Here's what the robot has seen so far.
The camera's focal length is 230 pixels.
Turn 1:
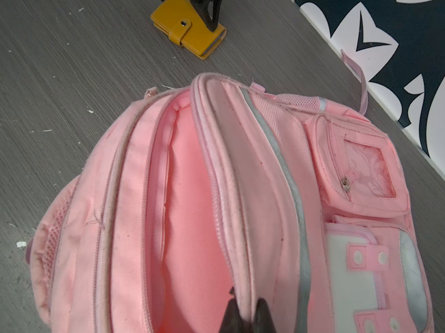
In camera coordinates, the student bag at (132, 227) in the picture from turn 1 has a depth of 12.7 cm.
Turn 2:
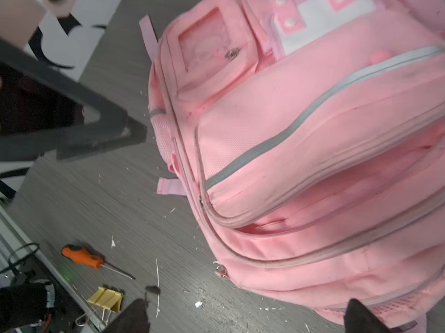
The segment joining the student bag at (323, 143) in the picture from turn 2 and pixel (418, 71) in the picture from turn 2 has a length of 8.2 cm.
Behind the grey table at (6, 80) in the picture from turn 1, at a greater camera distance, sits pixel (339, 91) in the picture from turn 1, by 6.6 cm.
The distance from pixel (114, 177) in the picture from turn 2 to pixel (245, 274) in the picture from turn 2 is 34.7 cm.
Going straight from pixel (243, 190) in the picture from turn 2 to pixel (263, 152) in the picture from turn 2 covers 3.4 cm.
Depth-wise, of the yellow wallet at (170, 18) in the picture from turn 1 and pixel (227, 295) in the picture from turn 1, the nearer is pixel (227, 295) in the picture from turn 1.
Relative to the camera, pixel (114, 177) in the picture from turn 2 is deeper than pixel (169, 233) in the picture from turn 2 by 8.7 cm.
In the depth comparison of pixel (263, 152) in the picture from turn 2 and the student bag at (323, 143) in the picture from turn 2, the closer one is the student bag at (323, 143) in the picture from turn 2.
